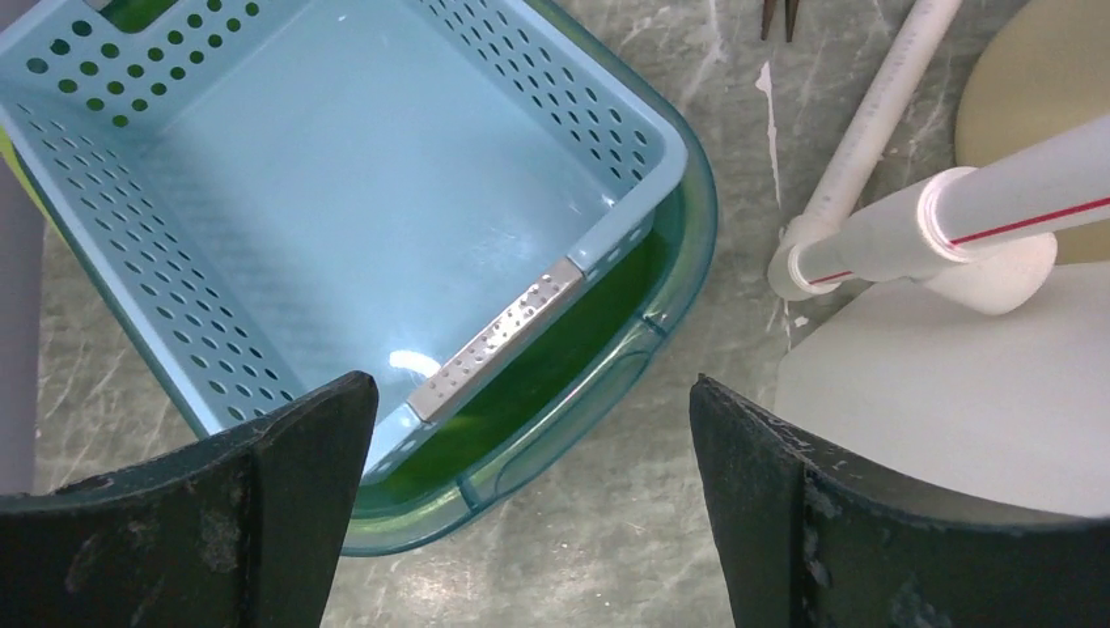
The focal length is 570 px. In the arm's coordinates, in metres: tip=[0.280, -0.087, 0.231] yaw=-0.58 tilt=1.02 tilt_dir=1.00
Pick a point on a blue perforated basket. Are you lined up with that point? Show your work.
Blue perforated basket: pixel (348, 179)
Spot straight below the gripper: (546, 388)
Offset right in the picture ≈ -0.117 m
Offset up in the picture ≈ 0.120 m
Picture right, in the arm's axes = (cos(yaw), sin(yaw)) = (cos(-0.58), sin(-0.58)) = (0.836, -0.548)
Picture up, in the arm's axes = (-sin(yaw), cos(yaw)) = (0.548, 0.836)
Move = offset right * picture right + offset up * picture up = -0.117 * (0.836, -0.548) + 0.120 * (0.548, 0.836) = (-0.032, 0.164) m
New position = tip + move = (0.280, -0.087) + (-0.032, 0.164) = (0.248, 0.077) m
Distance to move = sqrt((-0.032)^2 + 0.164^2) = 0.167 m
Lined up (within 0.02 m)? 0.167 >= 0.02, so no
